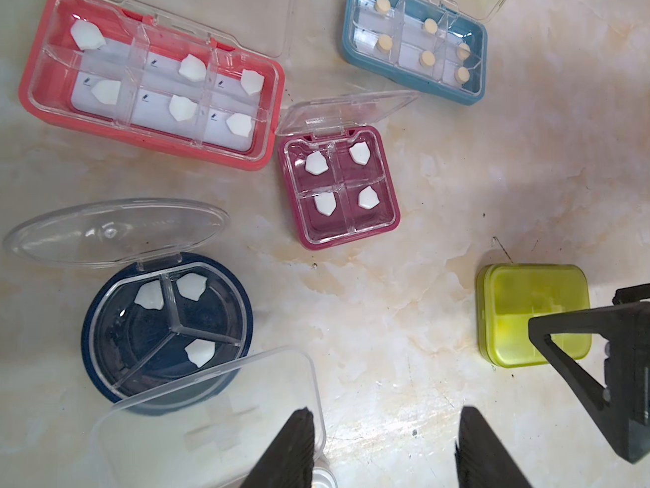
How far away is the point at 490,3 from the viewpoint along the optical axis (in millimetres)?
273

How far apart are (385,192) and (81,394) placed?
191 mm

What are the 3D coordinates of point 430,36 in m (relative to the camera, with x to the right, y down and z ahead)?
(0.082, -0.150, 0.247)

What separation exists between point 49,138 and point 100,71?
0.135ft

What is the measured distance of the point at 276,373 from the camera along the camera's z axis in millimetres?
203

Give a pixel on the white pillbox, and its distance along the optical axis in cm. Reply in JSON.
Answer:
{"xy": [204, 435], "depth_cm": 19.3}

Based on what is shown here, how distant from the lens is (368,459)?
207mm

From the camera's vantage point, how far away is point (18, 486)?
0.178 m

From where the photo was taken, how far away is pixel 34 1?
0.667ft

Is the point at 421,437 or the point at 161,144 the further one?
the point at 421,437

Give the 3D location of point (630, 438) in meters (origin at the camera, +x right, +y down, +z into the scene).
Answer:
(0.135, 0.081, 0.127)

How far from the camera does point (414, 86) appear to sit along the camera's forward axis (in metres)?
0.243

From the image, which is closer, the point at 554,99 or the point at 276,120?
the point at 276,120

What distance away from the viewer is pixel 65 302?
0.189 meters

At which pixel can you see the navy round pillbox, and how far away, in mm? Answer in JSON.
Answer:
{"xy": [167, 327], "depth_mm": 185}

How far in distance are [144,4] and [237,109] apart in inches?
2.86

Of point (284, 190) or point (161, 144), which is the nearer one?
point (161, 144)

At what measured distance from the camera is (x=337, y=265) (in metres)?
0.218

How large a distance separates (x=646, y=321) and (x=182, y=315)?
0.216 m
